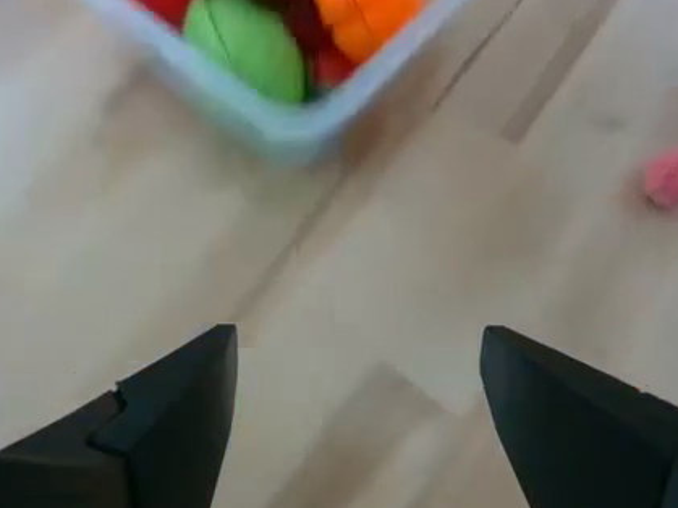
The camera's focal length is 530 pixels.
The surface at column 117, row 151: more than 50cm from the lens or not? Answer: nope
The surface at column 300, row 78: more than 40cm from the lens or not? Answer: nope
The surface at column 371, row 123: more than 40cm from the lens or not? Answer: nope
